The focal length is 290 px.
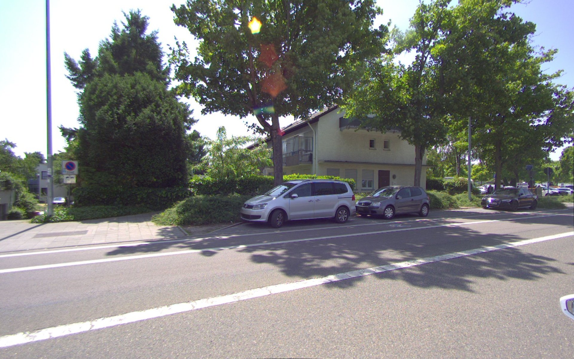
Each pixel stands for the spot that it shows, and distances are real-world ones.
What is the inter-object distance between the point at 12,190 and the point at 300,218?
35980 millimetres

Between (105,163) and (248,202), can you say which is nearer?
(248,202)

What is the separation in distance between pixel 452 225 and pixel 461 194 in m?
13.7

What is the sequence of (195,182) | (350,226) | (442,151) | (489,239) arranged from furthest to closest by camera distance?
(442,151) > (195,182) > (350,226) > (489,239)

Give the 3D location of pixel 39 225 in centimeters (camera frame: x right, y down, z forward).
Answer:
(-821, 137, 969)

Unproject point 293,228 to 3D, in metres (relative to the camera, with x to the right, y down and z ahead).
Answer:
(0.16, 1.52, 10.02)

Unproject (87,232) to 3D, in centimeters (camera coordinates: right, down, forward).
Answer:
(-594, 144, 865)

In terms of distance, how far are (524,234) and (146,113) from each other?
48.3 feet

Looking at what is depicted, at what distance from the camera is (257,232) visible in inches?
363

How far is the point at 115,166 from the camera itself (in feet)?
43.6

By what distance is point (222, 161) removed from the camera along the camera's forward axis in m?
18.3

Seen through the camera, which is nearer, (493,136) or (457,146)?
(493,136)

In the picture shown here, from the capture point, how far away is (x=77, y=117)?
13.5 m

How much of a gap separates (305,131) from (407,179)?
35.8ft

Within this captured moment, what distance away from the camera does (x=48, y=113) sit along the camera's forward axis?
35.3 feet

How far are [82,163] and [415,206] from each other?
15604 mm

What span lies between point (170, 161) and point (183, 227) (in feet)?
19.5

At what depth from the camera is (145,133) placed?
43.2 ft

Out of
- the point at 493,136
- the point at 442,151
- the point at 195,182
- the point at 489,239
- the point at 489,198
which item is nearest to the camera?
the point at 489,239

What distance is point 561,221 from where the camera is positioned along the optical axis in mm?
11349

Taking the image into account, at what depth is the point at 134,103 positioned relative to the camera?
44.2 feet

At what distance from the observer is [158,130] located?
14.4 m

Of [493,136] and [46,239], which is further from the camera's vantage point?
[493,136]
